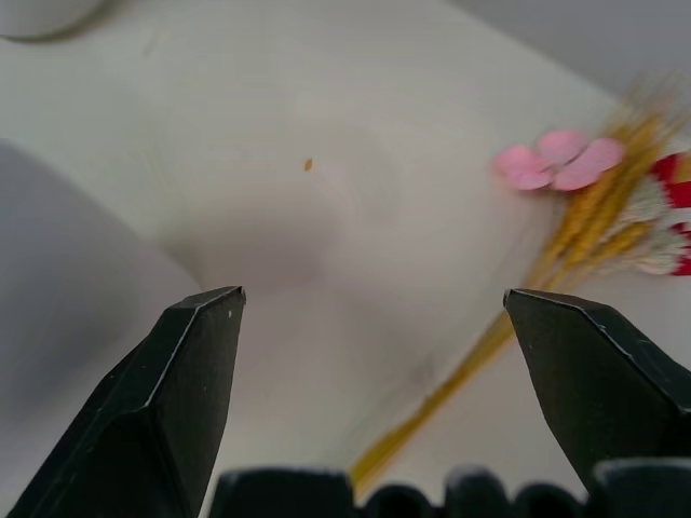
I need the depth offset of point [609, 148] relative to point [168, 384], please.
Point [609, 148] is 15.7 centimetres farther back.
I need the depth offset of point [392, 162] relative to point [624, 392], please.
Point [392, 162] is 15.4 centimetres farther back.
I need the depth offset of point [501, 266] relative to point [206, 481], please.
Point [501, 266] is 13.2 centimetres farther back.
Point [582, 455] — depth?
Close to 7.4 centimetres.
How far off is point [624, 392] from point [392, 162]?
Looks like 17.0 centimetres.
